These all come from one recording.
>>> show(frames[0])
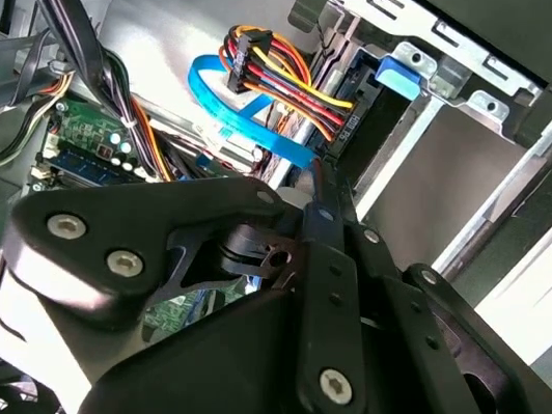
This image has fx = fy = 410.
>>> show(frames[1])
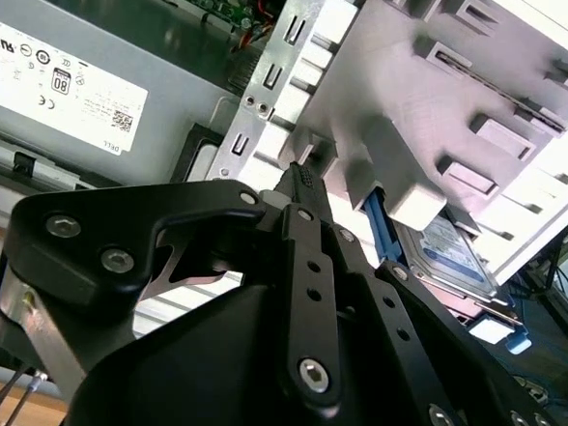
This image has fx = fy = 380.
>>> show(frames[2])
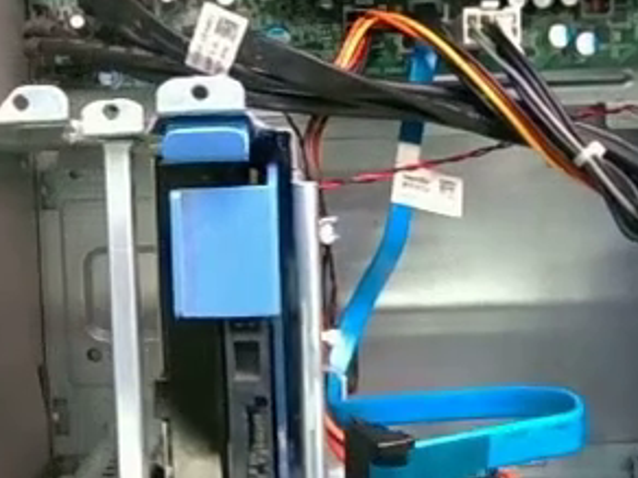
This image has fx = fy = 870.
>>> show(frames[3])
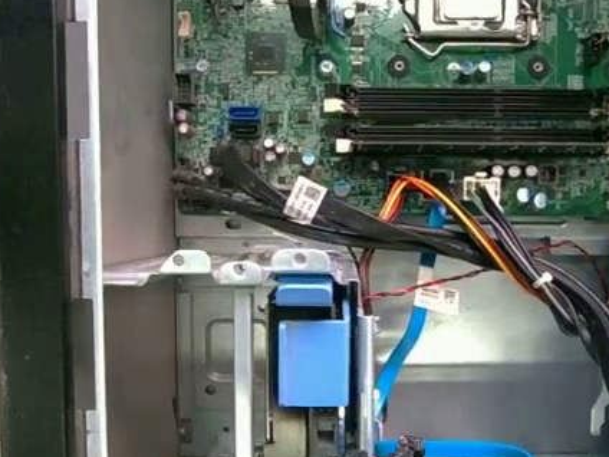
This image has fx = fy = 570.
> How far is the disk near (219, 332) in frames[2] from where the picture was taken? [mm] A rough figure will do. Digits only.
177
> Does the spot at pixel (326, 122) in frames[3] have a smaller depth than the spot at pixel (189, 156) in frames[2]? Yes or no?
no
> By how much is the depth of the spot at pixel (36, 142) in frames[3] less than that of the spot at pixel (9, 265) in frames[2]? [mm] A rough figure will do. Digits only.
128
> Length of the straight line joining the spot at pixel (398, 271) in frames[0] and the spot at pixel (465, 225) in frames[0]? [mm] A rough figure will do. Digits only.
61
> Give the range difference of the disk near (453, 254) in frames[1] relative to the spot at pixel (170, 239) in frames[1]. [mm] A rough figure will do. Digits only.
216
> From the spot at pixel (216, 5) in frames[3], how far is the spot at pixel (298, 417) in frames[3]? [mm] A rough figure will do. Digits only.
224
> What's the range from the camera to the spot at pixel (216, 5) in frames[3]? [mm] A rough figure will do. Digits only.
307
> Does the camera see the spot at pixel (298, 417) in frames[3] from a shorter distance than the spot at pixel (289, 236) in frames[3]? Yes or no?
yes
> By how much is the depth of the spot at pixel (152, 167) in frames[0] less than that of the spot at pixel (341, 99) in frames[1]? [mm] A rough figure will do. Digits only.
69
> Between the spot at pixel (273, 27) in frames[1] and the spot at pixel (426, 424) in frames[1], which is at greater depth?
spot at pixel (273, 27) in frames[1]
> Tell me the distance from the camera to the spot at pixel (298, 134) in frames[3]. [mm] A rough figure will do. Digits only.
306
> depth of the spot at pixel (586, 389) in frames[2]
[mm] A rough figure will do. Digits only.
338
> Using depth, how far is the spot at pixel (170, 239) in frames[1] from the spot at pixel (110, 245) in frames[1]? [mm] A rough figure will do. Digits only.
20
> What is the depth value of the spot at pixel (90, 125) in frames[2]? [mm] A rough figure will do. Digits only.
168
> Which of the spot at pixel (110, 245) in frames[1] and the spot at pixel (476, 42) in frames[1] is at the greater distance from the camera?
spot at pixel (476, 42) in frames[1]
